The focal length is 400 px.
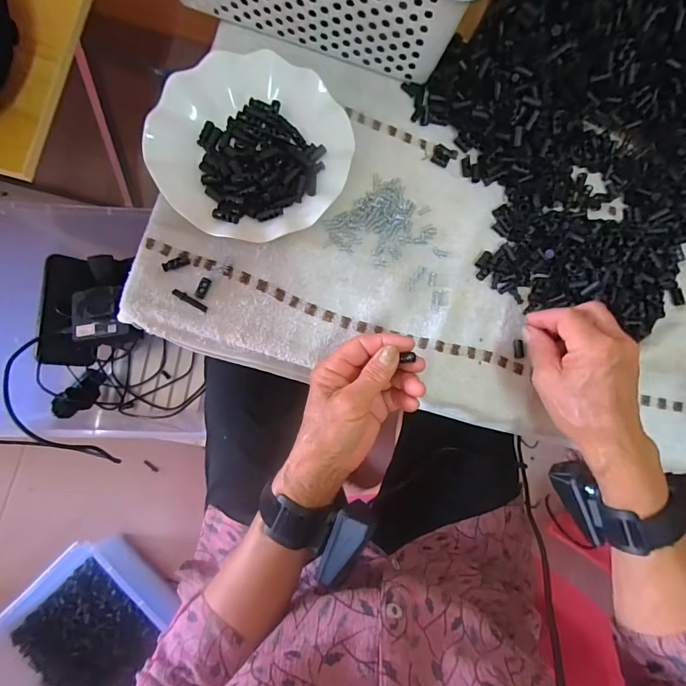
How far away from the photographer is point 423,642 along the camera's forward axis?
0.29 m

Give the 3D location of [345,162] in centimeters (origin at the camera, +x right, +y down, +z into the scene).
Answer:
(0.3, -17.4, 38.2)

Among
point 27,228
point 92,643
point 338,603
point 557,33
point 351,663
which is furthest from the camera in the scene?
point 92,643

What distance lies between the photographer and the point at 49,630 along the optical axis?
0.74 metres

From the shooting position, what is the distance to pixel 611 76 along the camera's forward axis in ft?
1.31

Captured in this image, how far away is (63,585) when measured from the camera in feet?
2.46

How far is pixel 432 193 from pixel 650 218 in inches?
9.11

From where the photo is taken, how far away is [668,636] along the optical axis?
286mm

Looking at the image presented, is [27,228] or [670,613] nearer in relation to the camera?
[670,613]

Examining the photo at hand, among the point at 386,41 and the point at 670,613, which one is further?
the point at 386,41

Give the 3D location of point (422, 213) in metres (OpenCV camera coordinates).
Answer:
(0.081, -0.132, 0.403)

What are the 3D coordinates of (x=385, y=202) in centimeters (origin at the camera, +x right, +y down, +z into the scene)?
(4.2, -14.0, 39.4)

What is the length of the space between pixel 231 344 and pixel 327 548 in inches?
7.97

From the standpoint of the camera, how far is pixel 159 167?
0.36 m

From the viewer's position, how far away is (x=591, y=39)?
37.9cm

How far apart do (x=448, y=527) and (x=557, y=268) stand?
0.983ft

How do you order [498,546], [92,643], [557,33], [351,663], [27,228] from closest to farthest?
1. [351,663]
2. [557,33]
3. [498,546]
4. [27,228]
5. [92,643]

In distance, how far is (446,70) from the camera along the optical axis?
40.2 cm

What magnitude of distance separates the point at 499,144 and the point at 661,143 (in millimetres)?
176

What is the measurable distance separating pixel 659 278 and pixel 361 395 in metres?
0.33

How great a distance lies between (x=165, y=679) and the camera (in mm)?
296

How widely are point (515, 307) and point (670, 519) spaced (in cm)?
21.1

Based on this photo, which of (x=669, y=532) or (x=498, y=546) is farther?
(x=498, y=546)
